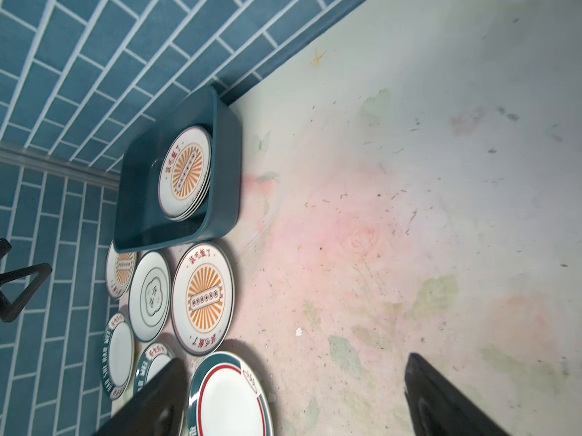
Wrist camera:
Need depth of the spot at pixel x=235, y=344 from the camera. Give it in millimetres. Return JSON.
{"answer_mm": 382}
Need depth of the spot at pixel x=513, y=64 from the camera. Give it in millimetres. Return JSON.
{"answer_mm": 240}
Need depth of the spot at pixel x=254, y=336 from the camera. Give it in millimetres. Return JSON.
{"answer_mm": 362}
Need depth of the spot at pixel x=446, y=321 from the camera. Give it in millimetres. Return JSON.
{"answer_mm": 230}
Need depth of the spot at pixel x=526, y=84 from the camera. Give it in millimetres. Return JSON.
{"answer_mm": 231}
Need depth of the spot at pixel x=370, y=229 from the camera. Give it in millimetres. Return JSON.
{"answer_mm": 289}
